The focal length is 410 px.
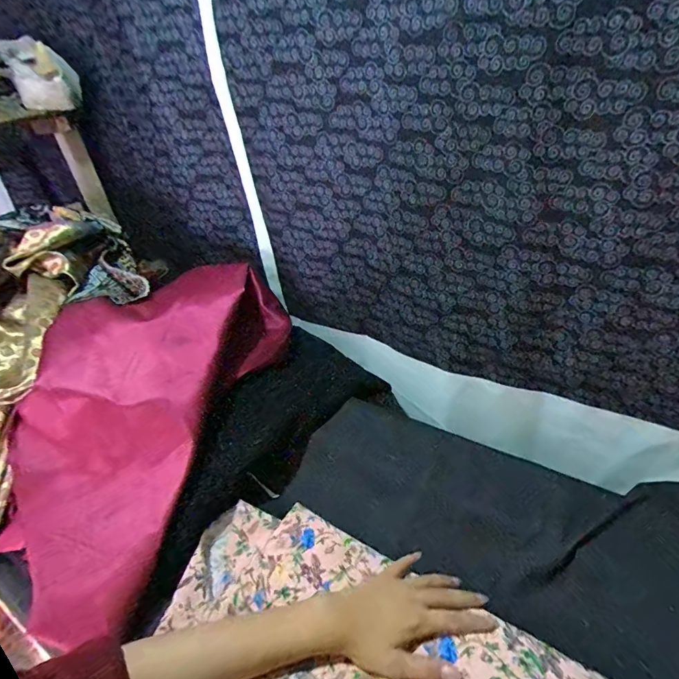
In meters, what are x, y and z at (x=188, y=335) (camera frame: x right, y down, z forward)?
(-0.225, -0.006, 0.613)

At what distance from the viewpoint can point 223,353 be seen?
0.662 metres

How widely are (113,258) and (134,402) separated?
0.364 m

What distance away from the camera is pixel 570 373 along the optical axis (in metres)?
0.662

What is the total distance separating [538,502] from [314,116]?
2.155 ft

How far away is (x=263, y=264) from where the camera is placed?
3.000 feet

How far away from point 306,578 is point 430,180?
1.830 feet

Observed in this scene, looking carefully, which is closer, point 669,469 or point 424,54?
point 424,54

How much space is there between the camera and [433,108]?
564 mm

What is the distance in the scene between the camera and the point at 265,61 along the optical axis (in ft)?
2.153

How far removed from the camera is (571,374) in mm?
663

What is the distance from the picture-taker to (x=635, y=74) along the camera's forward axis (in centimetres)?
44.0

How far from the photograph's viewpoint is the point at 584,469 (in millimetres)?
747

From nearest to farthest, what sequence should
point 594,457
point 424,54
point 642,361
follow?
1. point 424,54
2. point 642,361
3. point 594,457

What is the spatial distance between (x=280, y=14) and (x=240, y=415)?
0.588 metres

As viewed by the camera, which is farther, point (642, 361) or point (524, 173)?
point (642, 361)

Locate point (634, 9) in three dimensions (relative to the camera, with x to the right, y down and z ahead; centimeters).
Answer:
(29.7, -33.2, 41.6)

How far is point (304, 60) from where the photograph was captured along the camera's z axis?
0.623m

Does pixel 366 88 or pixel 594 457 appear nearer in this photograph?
pixel 366 88

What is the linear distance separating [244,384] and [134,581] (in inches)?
11.26

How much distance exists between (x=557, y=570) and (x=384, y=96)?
65.5 cm

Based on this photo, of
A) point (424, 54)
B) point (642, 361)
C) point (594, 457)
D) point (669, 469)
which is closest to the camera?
point (424, 54)

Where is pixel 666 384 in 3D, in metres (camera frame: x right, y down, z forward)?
(0.473, 0.065, 0.593)
